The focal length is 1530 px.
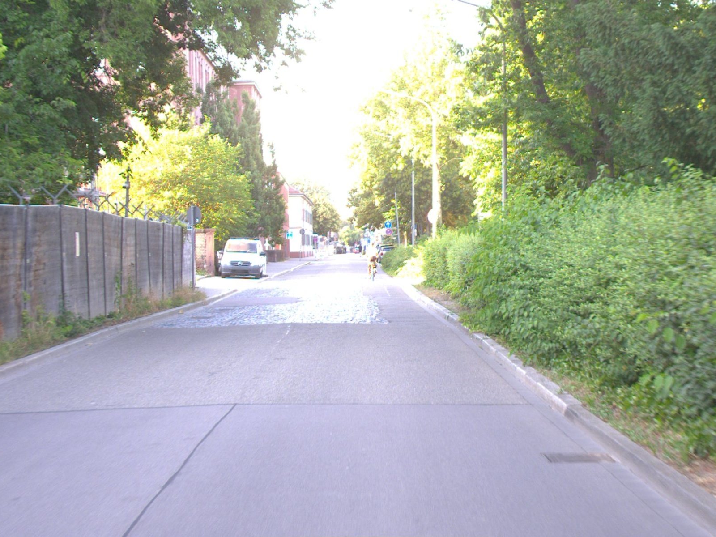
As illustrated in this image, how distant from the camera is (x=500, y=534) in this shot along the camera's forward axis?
8.35 meters

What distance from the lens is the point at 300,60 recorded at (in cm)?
2822

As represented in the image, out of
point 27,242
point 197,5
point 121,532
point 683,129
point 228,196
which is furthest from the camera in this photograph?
point 228,196

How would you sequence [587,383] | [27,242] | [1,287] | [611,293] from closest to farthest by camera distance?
[611,293] → [587,383] → [1,287] → [27,242]

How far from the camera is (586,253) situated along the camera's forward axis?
53.1 ft

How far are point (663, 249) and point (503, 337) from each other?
37.7ft

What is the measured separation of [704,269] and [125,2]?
16.0 m

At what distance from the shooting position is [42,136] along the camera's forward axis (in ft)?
79.6

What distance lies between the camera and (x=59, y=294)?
24.8m

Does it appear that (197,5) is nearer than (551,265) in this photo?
No

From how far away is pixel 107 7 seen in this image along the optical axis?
25858 mm

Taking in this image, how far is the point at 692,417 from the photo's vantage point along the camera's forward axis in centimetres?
1153

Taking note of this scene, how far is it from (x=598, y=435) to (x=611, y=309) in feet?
7.78

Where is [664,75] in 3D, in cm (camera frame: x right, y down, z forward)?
(376, -235, 1881)

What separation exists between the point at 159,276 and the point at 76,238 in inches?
446

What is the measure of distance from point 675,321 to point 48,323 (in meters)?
15.3

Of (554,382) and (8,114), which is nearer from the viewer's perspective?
(554,382)

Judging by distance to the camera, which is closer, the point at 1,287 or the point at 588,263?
the point at 588,263

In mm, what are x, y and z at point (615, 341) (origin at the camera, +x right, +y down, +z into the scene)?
(2277, 639, 13577)

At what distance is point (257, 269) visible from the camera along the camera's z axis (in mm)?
73067

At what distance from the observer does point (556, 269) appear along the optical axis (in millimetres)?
17508

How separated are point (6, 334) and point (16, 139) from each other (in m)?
3.66

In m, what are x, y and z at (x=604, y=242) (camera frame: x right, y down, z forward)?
(2.49, -0.26, 15.51)
